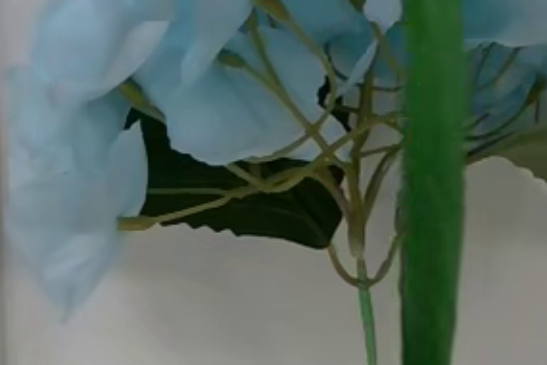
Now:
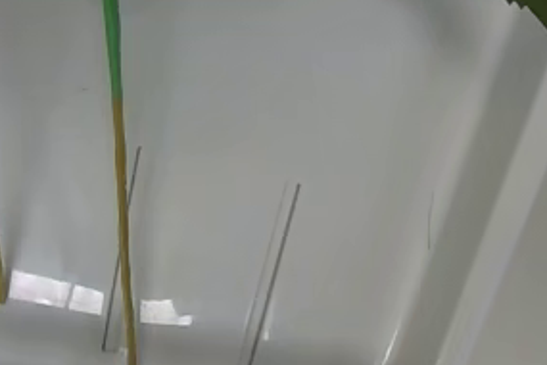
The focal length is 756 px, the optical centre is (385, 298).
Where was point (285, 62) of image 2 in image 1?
[485, 320]
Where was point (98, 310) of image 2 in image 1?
out of view
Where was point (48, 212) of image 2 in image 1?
out of view
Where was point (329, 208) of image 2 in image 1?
out of view
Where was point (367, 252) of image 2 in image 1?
out of view
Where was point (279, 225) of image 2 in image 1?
out of view
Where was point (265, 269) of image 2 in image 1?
out of view
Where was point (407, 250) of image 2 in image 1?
out of view
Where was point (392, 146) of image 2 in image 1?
out of view
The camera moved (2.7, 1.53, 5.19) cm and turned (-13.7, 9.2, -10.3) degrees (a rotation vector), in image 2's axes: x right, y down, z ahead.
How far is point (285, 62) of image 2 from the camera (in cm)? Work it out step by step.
Same point in image 1: (485, 320)
Lens distortion: small
Corrected for the turn = (485, 320) rotated by (13.7, -9.2, 10.3) degrees = (375, 145)
Disparity in x = 375 - 285 = 90 px
Pixels from centre = 375 - 385 = -10 px
Depth = (focal length * move right - pixels from centre * move ahead) / disparity = (756 * 2.7 - (-10) * 5.19) / 90 = (2041.2 - (-51.9)) / 90 = 2093.1 / 90 = 23.3 cm
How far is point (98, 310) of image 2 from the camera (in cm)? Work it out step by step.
Same point in image 1: out of view, so can't triangulate
Depth: about 25.5 cm
